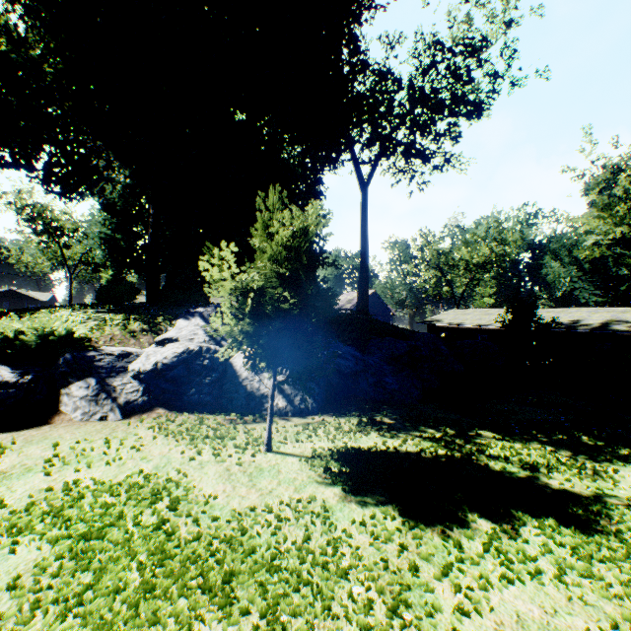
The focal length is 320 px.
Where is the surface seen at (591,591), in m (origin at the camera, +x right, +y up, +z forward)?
(2.79, -2.79, 3.19)

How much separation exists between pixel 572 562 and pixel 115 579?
493cm

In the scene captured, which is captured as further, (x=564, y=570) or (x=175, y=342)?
(x=175, y=342)

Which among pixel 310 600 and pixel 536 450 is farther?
pixel 536 450

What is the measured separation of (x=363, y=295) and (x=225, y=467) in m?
14.2

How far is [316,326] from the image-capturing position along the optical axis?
21.2 ft

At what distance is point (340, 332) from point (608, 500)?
29.7ft

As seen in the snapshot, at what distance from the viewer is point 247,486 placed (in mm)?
4844

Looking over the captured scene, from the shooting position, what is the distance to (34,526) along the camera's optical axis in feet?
11.6

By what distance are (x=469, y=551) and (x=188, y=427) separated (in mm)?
5688

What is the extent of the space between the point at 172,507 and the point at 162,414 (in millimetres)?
4188

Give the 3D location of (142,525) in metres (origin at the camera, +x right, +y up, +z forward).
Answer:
(-2.03, -2.45, 3.69)

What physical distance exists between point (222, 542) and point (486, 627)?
8.85ft

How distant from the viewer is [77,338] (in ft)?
28.8

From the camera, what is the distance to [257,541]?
3.56 meters

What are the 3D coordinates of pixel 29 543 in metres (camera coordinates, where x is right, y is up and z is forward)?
(-3.07, -2.44, 3.38)

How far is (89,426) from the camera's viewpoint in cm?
685

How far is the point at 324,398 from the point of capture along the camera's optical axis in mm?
10117

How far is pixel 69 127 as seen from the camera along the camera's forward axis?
17875 millimetres

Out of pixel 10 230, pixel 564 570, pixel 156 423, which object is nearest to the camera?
pixel 564 570

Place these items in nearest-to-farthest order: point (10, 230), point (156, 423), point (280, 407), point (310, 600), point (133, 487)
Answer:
point (310, 600), point (133, 487), point (156, 423), point (280, 407), point (10, 230)

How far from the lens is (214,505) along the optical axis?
169 inches

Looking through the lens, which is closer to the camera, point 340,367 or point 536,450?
point 536,450
